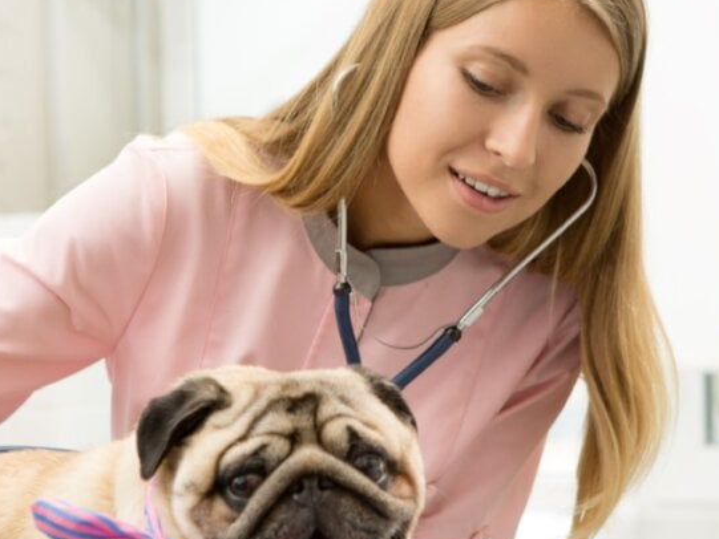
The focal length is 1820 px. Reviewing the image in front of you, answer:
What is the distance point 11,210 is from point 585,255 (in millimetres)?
2036

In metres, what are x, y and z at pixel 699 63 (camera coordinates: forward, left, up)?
(2.98, -0.55, 0.34)

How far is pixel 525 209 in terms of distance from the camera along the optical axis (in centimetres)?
146

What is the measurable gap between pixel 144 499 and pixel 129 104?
238 cm

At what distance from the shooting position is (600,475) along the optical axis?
163 centimetres

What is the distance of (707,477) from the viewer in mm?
3137

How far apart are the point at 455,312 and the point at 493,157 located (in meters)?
0.24

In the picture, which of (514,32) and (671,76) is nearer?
(514,32)

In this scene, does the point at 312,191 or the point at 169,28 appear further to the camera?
the point at 169,28

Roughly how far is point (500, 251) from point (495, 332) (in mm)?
75

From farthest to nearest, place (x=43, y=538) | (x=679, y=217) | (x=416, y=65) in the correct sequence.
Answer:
(x=679, y=217), (x=416, y=65), (x=43, y=538)

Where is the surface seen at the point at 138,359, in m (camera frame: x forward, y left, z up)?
(1.59, 0.19, -0.08)

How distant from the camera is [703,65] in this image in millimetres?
2983

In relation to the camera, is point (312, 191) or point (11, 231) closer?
point (312, 191)

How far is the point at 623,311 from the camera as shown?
1593 mm

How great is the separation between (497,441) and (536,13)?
463mm

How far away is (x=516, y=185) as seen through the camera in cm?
142

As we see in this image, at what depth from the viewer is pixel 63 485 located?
4.19 feet

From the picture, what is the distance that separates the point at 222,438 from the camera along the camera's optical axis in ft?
3.69

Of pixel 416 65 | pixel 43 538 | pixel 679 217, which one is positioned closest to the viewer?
pixel 43 538

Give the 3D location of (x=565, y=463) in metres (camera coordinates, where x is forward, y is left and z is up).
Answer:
(3.22, -0.36, -0.34)

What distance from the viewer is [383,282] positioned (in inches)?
62.6

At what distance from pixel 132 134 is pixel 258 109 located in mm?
303
